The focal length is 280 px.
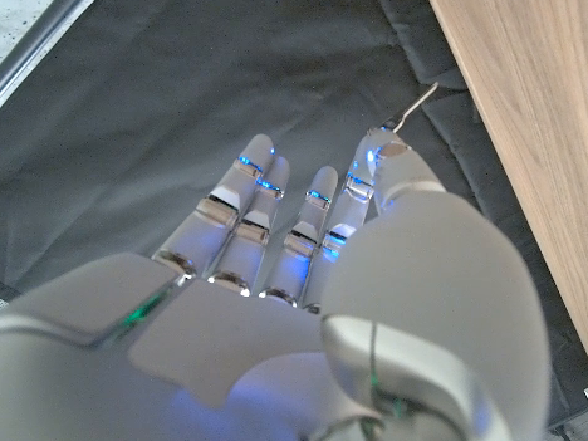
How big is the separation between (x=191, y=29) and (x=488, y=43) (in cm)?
38.3

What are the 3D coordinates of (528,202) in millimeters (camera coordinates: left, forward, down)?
(-409, 442, -28)

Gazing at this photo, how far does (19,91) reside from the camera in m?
0.428

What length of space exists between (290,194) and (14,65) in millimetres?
397

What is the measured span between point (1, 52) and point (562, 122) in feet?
2.618

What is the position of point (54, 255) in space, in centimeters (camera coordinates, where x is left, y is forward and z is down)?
(40.3, 52.5, 5.7)

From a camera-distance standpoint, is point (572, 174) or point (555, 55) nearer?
point (555, 55)

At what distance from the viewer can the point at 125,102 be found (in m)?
0.431

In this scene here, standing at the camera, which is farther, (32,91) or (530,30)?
(32,91)

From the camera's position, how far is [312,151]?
45.8 cm

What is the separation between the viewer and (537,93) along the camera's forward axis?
0.957 ft

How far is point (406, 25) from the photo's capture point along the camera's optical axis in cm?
39.5

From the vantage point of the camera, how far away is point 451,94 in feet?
1.399

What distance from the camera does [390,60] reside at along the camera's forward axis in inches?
16.07

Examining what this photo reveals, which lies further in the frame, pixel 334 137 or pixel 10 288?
pixel 10 288

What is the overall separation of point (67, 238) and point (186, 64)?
33.8 centimetres

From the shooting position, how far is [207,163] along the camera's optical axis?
1.526 feet

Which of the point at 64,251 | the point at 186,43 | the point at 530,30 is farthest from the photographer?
the point at 64,251

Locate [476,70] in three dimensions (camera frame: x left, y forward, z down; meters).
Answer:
(-0.253, 0.363, -0.191)

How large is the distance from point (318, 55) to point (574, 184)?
1.234ft

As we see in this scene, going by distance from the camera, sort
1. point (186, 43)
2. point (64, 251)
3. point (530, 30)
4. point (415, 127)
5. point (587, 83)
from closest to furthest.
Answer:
point (587, 83)
point (530, 30)
point (186, 43)
point (415, 127)
point (64, 251)

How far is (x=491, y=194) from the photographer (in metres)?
0.490

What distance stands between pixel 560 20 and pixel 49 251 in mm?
739
